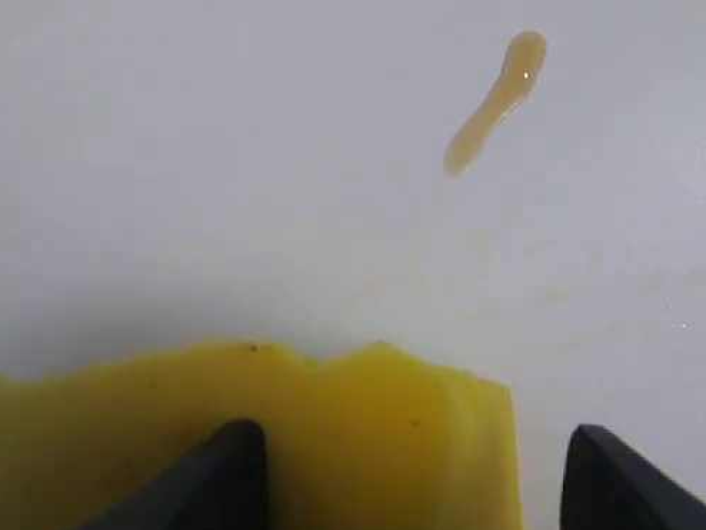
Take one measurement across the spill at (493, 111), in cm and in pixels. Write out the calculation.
True size ≈ 4.5 cm
Edge pixels: (456, 173), (541, 34)
Size in pixels = √((541 − 456)² + (173 − 34)²) = 163 px
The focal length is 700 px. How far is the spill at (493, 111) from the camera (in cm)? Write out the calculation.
Depth = focal length × true size / size in pixels = 700 × 4.5 / 163 = 19.3 cm
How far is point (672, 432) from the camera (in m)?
0.166
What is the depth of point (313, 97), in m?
0.197
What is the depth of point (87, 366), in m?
0.190
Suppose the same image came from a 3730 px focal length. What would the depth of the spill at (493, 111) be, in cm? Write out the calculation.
Depth = focal length × true size / size in pixels = 3730 × 4.5 / 163 = 103.0 cm
